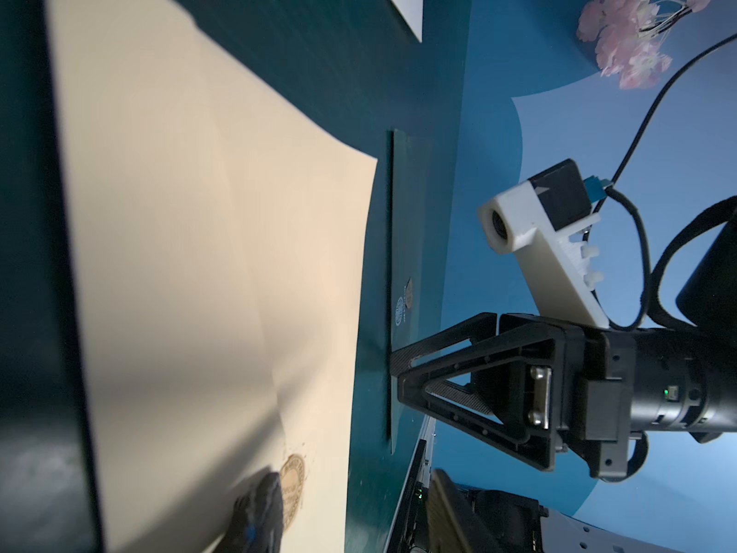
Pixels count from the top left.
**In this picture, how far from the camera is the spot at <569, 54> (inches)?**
The depth is 18.3 inches.

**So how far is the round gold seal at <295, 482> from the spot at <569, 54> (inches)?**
approx 23.2 inches

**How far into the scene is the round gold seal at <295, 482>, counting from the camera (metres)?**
0.107 metres, roughly.

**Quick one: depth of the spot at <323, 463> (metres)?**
Roughly 0.130 metres from the viewpoint.

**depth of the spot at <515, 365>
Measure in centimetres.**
I'd estimate 16.3 centimetres.

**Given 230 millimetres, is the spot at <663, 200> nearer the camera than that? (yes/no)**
No

